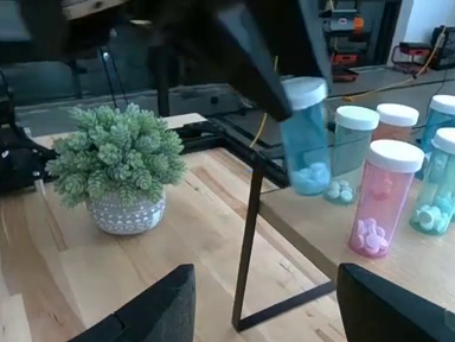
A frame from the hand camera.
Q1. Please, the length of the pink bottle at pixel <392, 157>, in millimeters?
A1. Approximately 65 millimeters

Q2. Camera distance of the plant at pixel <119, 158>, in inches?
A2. Approximately 15.3 inches

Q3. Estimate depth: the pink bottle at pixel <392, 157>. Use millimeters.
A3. Approximately 181 millimeters

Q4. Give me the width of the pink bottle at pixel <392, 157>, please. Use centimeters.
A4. Approximately 2.3 centimeters

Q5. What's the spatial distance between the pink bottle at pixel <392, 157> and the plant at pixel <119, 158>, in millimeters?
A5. Approximately 286 millimeters

